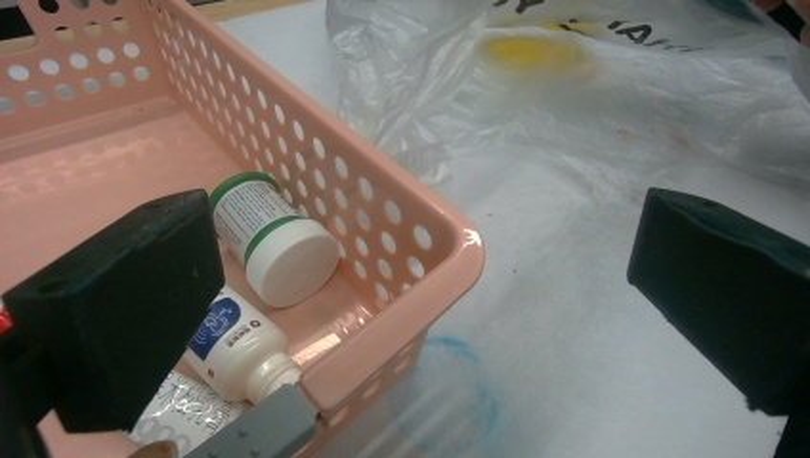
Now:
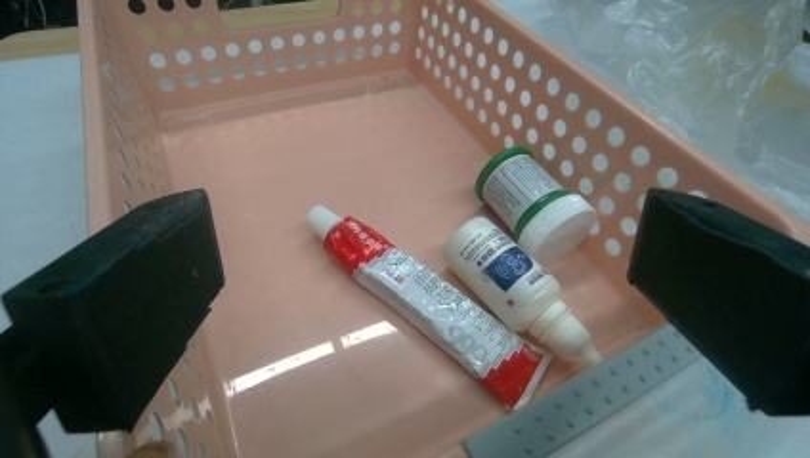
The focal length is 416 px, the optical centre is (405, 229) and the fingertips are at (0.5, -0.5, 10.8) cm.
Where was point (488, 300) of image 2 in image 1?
[198, 371]
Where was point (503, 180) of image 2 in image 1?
[223, 215]
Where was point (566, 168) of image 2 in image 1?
[301, 188]
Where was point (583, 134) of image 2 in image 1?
[300, 151]
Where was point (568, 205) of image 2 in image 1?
[286, 234]
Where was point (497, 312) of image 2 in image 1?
[209, 383]
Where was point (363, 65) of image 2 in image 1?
[105, 99]
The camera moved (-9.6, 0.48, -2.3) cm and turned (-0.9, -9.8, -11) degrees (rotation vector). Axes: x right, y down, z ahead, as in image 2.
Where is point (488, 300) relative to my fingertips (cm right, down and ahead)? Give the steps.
Same point in image 1: (198, 371)
Lens distortion: small
Corrected for the turn = (198, 371) rotated by (0.9, 9.8, 11) degrees = (261, 322)
Parallax in x = 261 - 488 = -227 px
Pixels from centre = 261 - 405 = -144 px
Depth = (focal length * move right - pixels from centre * move ahead) / parallax = (416 * (-9.6) - (-144) * (-2.3)) / (-227) = (-3993.6 - 331.2) / (-227) = -4324.8 / (-227) = 19.1 cm
Right of the camera = (x - centre x) * depth / focal length = (488 - 405) * 19.1 / 416 = 3.8 cm
Down from the camera = (y - centre y) * depth / focal length = (300 - 229) * 19.1 / 416 = 3.3 cm
Offset = (right, down, depth) - fingertips = (3.8, 3.3, 19.1) - (0.5, -0.5, 10.8) = (3.3, 3.8, 8.3) cm
If I closed now, would that point be between the fingertips? no
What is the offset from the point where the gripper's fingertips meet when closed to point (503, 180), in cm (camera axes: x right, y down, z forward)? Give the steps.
Same point in image 1: (223, 215)
Lens distortion: small
Corrected for the turn = (223, 215) rotated by (0.9, 9.8, 11) degrees = (308, 183)
Parallax in x = 308 - 503 = -195 px
Pixels from centre = 308 - 405 = -97 px
Depth = (focal length * move right - pixels from centre * move ahead) / parallax = (416 * (-9.6) - (-97) * (-2.3)) / (-195) = (-3993.6 - 223.1) / (-195) = -4216.7 / (-195) = 21.6 cm
Right of the camera = (x - centre x) * depth / focal length = (503 - 405) * 21.6 / 416 = 5.1 cm
Down from the camera = (y - centre y) * depth / focal length = (180 - 229) * 21.6 / 416 = -2.5 cm
Offset = (right, down, depth) - fingertips = (5.1, -2.5, 21.6) - (0.5, -0.5, 10.8) = (4.6, -2.0, 10.8) cm
If I closed now, would that point be between the fingertips? no
